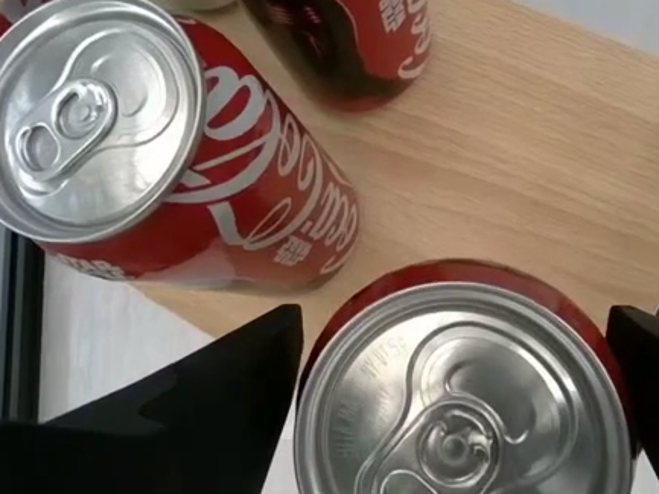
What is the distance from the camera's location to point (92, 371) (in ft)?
1.328

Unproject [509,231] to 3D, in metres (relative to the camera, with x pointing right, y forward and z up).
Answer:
(0.073, 0.192, 0.006)

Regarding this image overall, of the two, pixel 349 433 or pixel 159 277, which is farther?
pixel 159 277

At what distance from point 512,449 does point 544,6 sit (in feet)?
1.227

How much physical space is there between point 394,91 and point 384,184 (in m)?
0.039

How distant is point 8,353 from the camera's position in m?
0.411

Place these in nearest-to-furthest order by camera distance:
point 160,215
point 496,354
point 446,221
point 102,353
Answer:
1. point 496,354
2. point 160,215
3. point 446,221
4. point 102,353

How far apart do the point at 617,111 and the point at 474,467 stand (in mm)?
173

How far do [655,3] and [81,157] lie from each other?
399 millimetres

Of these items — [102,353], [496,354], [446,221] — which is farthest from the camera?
[102,353]

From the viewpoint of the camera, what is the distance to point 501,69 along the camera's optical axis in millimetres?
203

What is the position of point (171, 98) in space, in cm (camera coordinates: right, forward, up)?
(-3.0, 9.9, 2.9)

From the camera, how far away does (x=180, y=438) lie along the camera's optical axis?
66 millimetres

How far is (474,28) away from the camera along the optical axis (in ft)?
0.688

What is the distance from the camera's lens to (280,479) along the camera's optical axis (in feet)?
1.162

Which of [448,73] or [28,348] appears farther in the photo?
[28,348]

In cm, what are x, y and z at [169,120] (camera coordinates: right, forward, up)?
(-3.0, 9.8, 2.4)

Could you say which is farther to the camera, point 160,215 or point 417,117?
point 417,117

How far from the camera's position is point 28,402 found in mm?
409

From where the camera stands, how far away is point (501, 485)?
0.074 m

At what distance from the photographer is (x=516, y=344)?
75mm

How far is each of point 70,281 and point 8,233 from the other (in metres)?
0.063

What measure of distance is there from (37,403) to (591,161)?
42.9 centimetres
